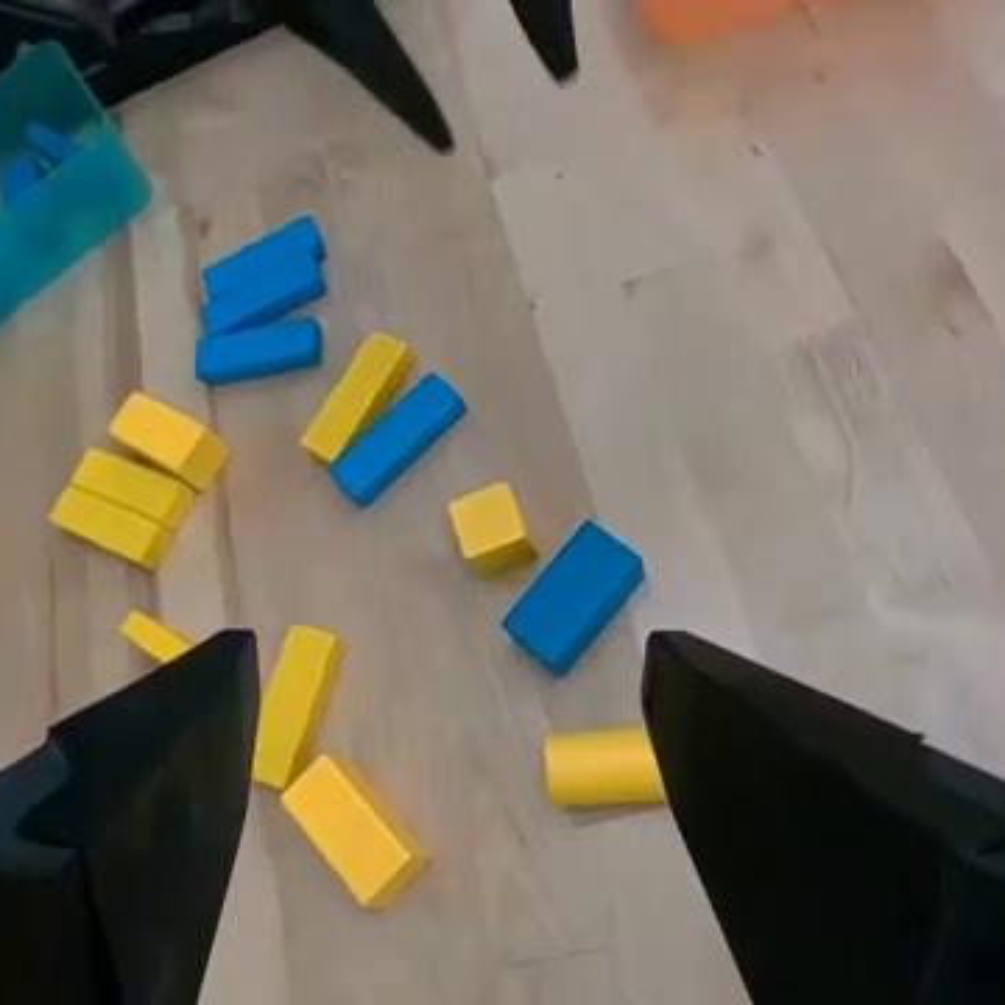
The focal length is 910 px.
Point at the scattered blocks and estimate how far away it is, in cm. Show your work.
Pixel: (325, 422)
Edge pixels: (318, 461), (398, 339)
Size in the image = √((398 - 318)² + (461 - 339)²) = 146 px
Physical size ≈ 7.7 cm
Depth = focal length · physical size / size in the image = 910 · 7.7 / 146 = 48.0 cm
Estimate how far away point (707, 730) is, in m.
0.090
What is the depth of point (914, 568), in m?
0.367
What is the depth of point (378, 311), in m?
0.511
